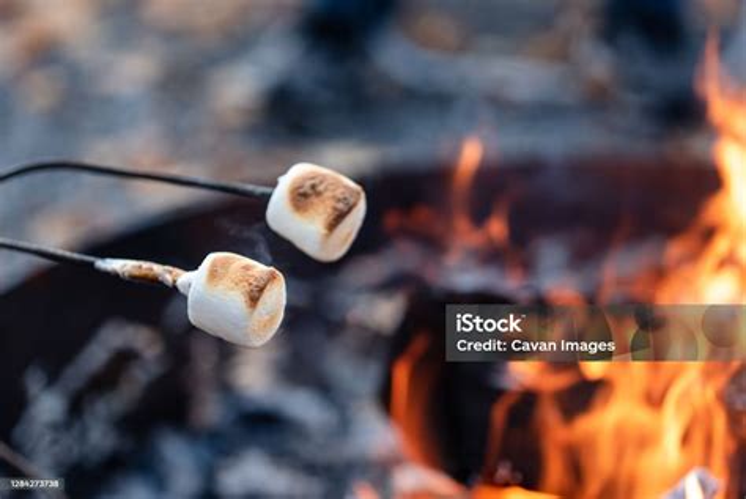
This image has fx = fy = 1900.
Operator: how wide would u say the toasted marshmallow seen at (235, 298) is
Robot: 2.5 cm.
Operator: What's the range from the camera to the toasted marshmallow seen at (235, 298)?
Robot: 56.8 cm.
